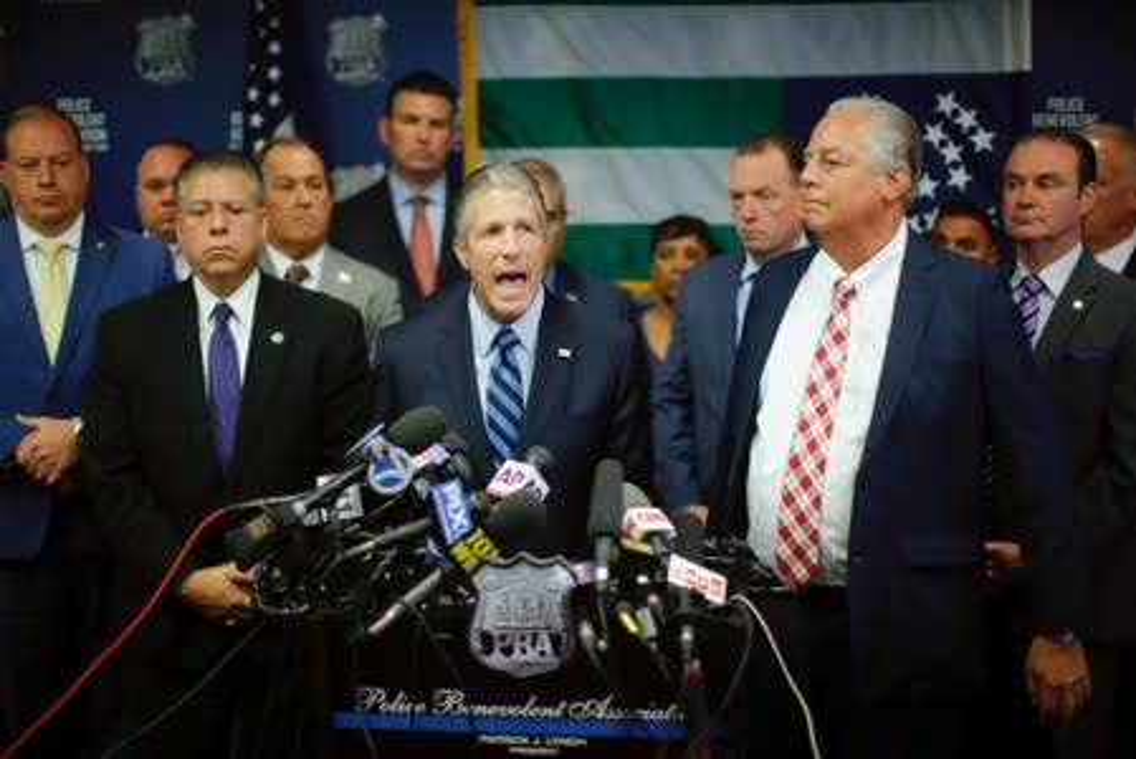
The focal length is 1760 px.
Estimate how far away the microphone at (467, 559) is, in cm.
312.9
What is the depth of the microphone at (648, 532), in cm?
316.0
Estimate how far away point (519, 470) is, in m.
3.39
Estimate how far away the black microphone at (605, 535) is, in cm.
303.7
